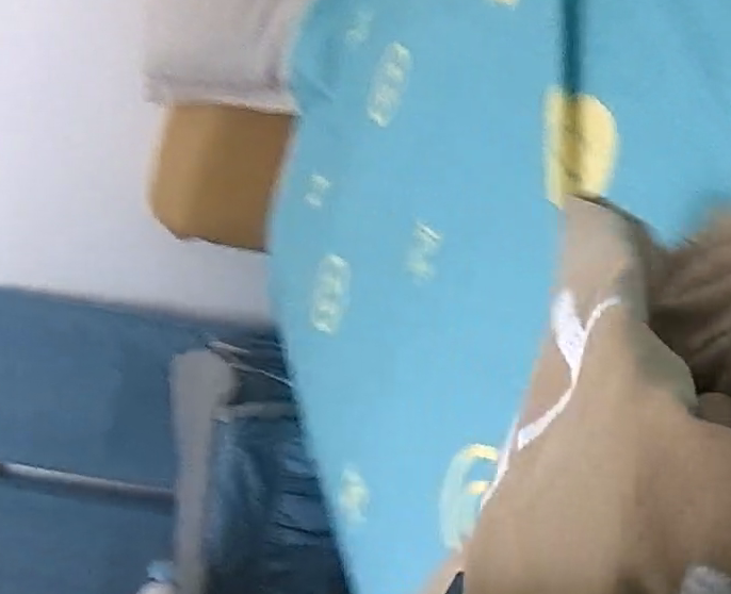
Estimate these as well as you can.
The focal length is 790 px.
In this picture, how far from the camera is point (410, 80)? 65.4 cm
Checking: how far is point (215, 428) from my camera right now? 115.1 cm
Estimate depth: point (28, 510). 150.3 cm
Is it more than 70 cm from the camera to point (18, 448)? yes
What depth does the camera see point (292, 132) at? 113.9 cm
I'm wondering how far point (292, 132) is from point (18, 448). 83.9 cm
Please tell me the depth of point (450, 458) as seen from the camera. 44.9 cm
